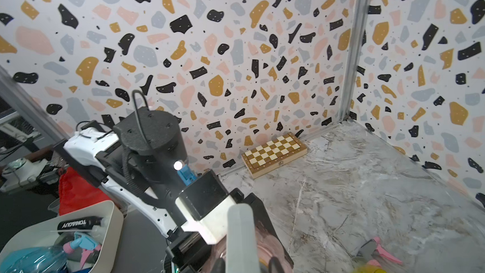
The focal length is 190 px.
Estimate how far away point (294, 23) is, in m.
0.626
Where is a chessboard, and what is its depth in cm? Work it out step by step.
Pixel: (274, 153)
Edges: (247, 166), (300, 141)
Apparent size = sqrt((300 - 247)^2 + (166 - 141)^2) = 59 px
True size ≈ 23.9 cm
Distance from the camera = focal length * true size / apparent size = 190 * 23.9 / 59 = 77.0 cm
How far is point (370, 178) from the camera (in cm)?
64.5
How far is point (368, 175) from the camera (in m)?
0.654
